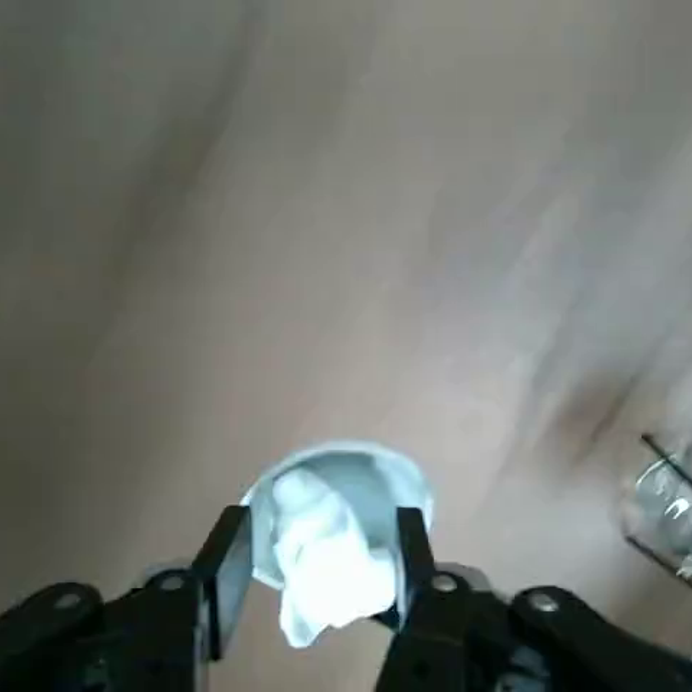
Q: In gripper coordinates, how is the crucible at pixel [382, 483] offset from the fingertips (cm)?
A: Right 1.6 centimetres, up 1.3 centimetres and forward 0.7 centimetres
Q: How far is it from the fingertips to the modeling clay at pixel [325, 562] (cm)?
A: 1.8 centimetres
